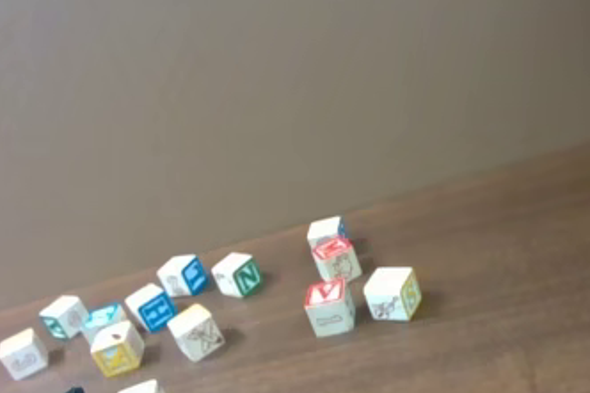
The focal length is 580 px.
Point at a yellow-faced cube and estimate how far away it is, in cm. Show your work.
Location: (118, 344)
Edge pixels: (95, 360), (139, 338)
Apparent size = √((139 − 95)² + (360 − 338)²) = 49 px
Actual size ≈ 3.9 cm
Depth = focal length × actual size ÷ apparent size = 580 × 3.9 ÷ 49 = 46.2 cm
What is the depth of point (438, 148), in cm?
61.9
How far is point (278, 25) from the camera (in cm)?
55.8
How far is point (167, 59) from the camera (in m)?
0.569
